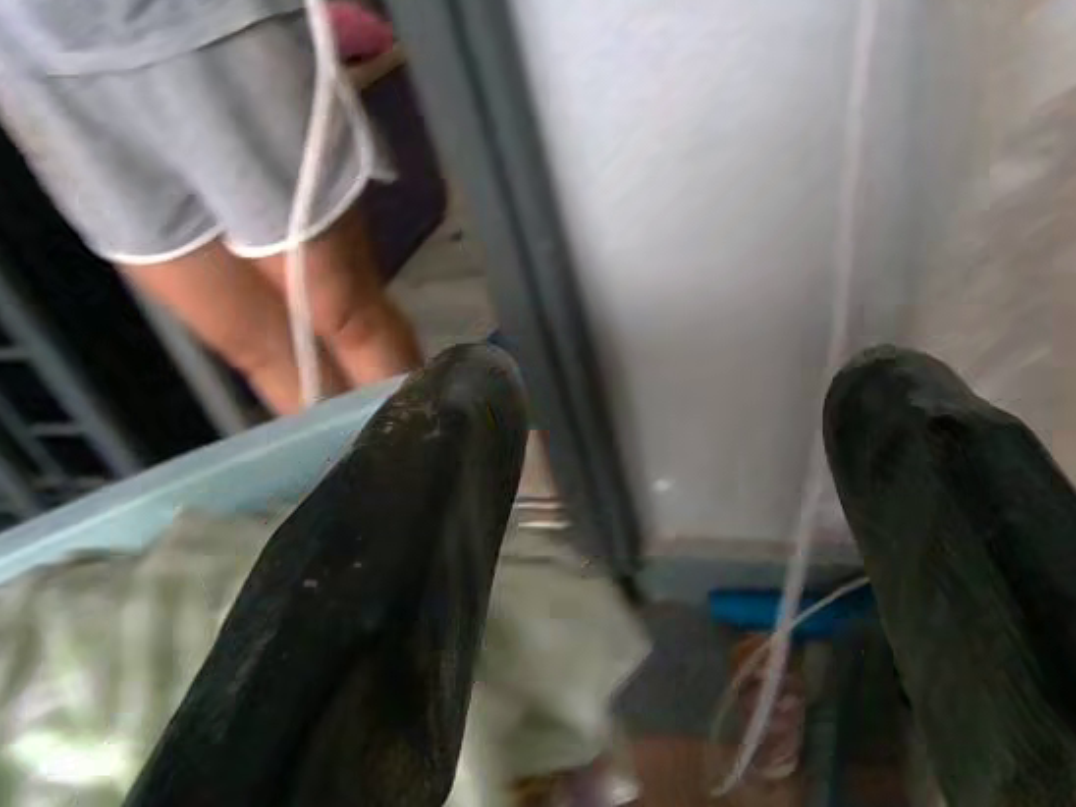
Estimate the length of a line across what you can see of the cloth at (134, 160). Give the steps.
True span ≈ 27.7 cm
Edge pixels: (38, 178), (304, 130)
Span in pixels = √((304 - 38)² + (178 - 130)²) = 270 px
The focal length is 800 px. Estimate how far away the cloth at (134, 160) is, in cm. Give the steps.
Depth = focal length × true span / span in pixels = 800 × 27.7 / 270 = 82.1 cm
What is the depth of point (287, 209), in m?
0.84
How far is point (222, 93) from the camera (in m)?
0.77
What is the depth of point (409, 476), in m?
0.07
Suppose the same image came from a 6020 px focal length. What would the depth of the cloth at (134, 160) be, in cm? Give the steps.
Depth = focal length × true span / span in pixels = 6020 × 27.7 / 270 = 617.6 cm
